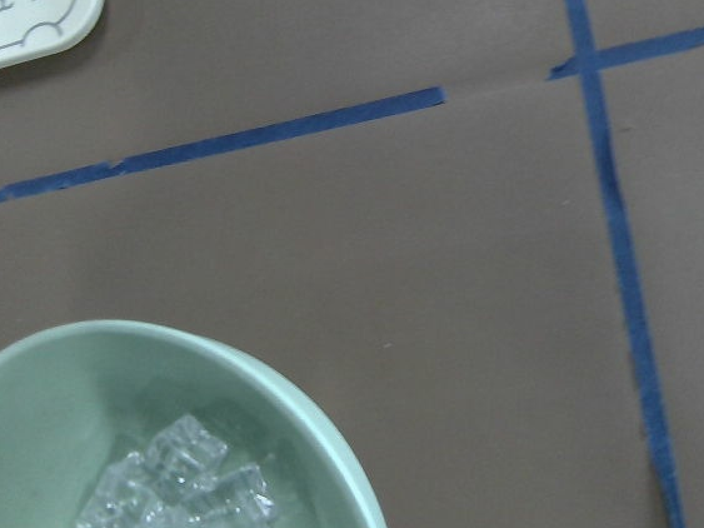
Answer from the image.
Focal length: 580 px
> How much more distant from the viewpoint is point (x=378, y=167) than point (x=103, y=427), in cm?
10.3 cm.
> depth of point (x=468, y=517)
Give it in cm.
29.0 cm.
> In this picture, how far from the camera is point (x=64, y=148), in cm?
34.2 cm.
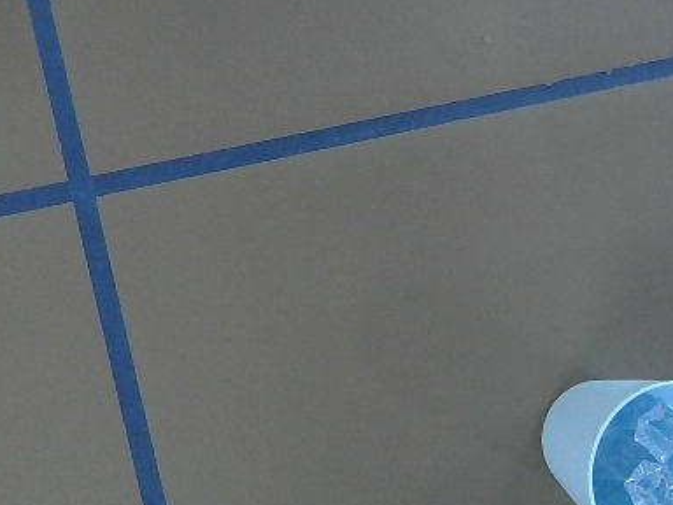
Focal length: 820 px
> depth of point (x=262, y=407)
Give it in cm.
39.0 cm.
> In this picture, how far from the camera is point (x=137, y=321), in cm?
38.6 cm.
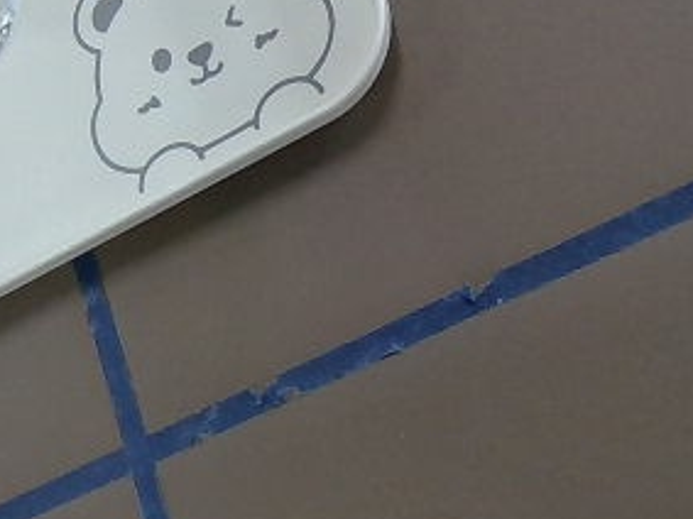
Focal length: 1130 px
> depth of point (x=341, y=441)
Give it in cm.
36.1 cm.
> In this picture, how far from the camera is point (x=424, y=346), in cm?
35.5 cm.
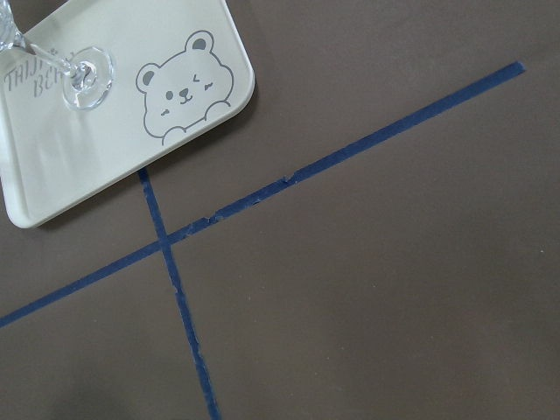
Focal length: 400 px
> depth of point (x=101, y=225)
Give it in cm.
40.5 cm.
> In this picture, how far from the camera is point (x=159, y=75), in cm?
40.2 cm.
